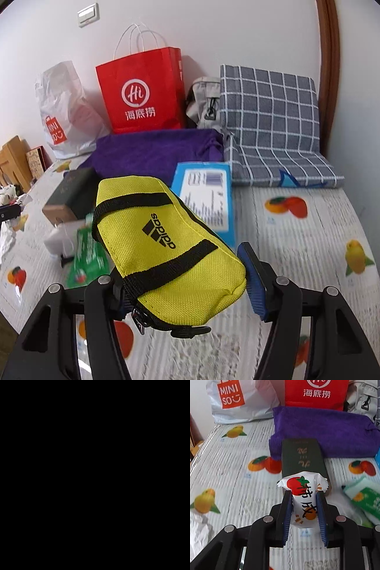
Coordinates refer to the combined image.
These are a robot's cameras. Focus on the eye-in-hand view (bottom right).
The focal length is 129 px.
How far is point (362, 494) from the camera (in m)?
0.206
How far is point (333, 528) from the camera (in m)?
0.069
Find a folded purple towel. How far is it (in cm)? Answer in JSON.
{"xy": [327, 431], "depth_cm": 39.7}
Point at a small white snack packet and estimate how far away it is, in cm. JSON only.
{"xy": [304, 496], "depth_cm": 11.2}
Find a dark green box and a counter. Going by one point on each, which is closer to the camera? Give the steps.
Dark green box: pixel (301, 456), depth ≈ 23.4 cm
Counter: pixel (228, 467), depth ≈ 27.7 cm
Depths: 23.4 < 27.7
Closer to the camera: dark green box
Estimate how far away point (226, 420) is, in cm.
38.2
